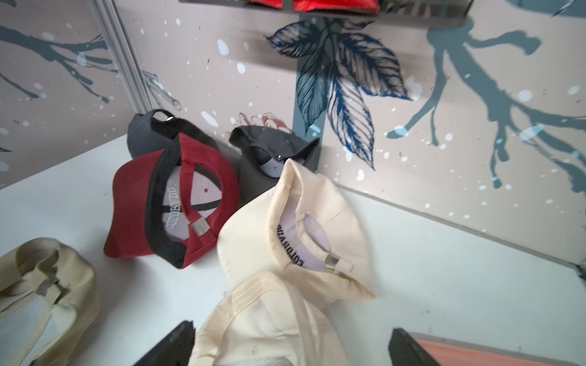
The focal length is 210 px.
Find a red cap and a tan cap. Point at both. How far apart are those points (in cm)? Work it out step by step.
Red cap: pixel (137, 237), depth ~ 35.4 cm
Tan cap: pixel (296, 234), depth ~ 36.9 cm
Difference across the image ~ 27.4 cm
Depth difference = 36.9 - 35.4 = 1.5 cm
Distance = sqrt(difference across the image**2 + depth difference**2) = sqrt(27.4**2 + 1.5**2) = 27.4 cm
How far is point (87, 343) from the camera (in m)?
0.261
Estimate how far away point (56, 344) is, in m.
0.207
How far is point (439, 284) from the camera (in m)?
0.343
